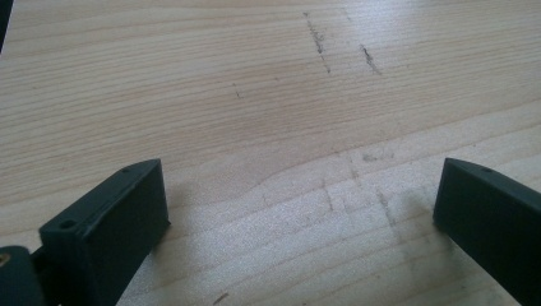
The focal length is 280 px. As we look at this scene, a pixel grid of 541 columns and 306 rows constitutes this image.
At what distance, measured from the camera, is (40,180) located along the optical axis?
0.344 ft

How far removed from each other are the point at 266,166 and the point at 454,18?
0.127 meters

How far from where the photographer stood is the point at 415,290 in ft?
0.286

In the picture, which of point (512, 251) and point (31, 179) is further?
point (31, 179)

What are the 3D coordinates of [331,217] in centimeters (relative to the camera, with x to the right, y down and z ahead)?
(2.1, 2.3, 9.8)

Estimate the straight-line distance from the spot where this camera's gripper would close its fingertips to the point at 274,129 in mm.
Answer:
19

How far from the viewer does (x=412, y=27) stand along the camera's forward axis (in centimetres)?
13.9

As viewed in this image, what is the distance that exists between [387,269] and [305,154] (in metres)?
0.048

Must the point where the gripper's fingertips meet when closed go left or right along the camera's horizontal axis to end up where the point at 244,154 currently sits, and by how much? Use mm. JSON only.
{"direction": "left", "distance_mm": 20}

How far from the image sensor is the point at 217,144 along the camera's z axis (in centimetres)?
11.1

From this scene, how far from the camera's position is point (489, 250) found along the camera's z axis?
69mm

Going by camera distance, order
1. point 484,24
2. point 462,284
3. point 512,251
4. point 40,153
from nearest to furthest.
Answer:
point 512,251 → point 462,284 → point 40,153 → point 484,24

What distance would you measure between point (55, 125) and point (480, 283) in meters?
0.169

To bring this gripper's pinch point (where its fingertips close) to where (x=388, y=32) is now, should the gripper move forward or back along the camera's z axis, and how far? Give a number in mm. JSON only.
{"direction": "forward", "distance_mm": 24}

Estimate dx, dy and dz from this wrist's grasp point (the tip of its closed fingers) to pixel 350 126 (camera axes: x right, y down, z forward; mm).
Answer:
(23, -18, 0)

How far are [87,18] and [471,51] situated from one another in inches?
7.66

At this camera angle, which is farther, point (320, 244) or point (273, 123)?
point (273, 123)

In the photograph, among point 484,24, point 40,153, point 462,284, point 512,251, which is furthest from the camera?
point 484,24

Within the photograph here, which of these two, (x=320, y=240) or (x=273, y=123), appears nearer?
(x=320, y=240)

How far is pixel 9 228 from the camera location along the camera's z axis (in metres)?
0.097

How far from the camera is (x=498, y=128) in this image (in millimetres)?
113

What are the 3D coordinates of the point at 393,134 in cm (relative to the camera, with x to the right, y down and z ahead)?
(5.0, -0.7, 11.2)

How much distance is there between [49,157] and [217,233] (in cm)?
7.6

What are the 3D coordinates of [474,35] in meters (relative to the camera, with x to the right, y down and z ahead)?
(0.101, -0.059, 0.137)

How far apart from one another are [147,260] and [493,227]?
0.100m

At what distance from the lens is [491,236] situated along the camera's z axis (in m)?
0.067

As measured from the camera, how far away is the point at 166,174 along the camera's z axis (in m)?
0.106
